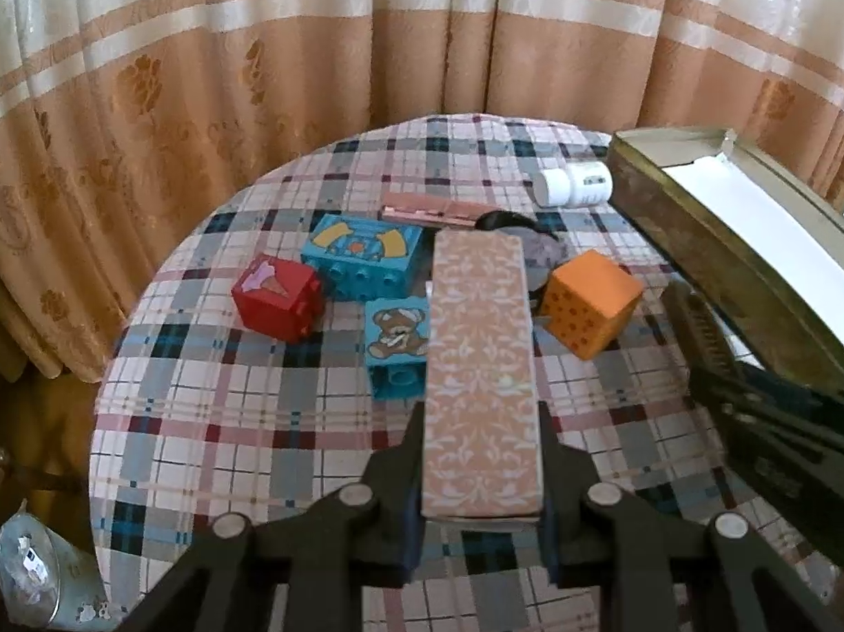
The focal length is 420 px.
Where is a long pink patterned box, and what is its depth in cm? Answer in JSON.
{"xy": [482, 458], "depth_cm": 8.4}
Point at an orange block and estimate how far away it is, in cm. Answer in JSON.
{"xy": [593, 296], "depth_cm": 20.6}
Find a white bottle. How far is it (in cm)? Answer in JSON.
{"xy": [578, 184], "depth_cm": 30.0}
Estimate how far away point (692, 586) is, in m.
0.063
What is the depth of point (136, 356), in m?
0.178
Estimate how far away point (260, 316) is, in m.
0.200
